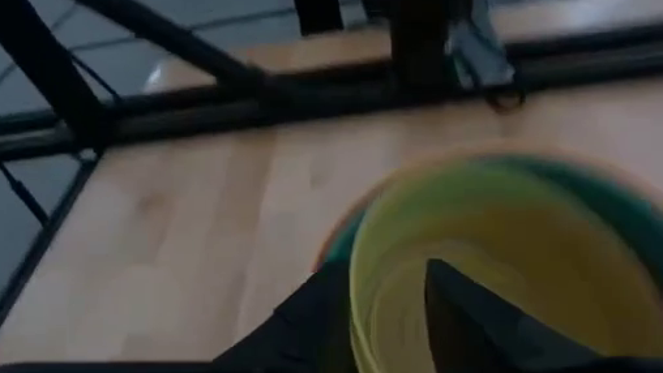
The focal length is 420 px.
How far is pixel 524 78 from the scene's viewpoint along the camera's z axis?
40.8 cm

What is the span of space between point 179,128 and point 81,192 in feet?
0.401

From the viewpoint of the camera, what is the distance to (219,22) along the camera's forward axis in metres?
2.451

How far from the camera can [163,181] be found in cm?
43.5

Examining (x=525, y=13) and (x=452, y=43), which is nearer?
(x=452, y=43)

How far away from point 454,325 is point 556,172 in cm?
13.7

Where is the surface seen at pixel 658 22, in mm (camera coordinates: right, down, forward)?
(339, -170, 433)

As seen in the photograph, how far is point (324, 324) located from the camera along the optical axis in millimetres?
69

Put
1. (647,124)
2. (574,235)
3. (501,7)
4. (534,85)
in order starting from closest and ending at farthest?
(574,235)
(647,124)
(534,85)
(501,7)

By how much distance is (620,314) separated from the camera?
0.166 m

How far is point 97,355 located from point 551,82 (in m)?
0.461

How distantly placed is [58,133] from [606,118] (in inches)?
22.95

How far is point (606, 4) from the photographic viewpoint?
49.6 centimetres

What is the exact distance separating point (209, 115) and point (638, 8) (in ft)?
1.641

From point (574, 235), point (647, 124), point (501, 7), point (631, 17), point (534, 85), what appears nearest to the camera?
point (574, 235)

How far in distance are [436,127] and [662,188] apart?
0.187m

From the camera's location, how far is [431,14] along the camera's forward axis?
1.221 feet

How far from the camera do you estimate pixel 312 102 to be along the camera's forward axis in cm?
44.5

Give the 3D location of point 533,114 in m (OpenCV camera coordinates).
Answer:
(0.189, -0.068, 0.393)

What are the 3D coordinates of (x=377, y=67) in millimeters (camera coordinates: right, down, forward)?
(51, -129, 463)

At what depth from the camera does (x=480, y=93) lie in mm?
419

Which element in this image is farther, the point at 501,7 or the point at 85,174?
the point at 501,7

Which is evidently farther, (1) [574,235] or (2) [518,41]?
(2) [518,41]
